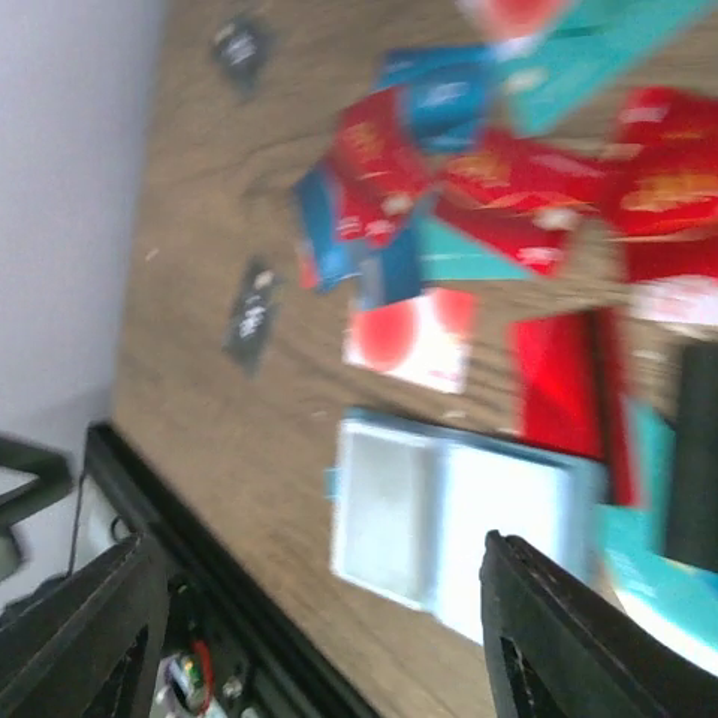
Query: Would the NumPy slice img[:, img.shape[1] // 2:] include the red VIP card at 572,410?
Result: yes
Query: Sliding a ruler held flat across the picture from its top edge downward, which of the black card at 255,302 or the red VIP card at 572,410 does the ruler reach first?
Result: the black card
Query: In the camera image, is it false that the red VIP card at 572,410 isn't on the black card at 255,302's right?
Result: yes
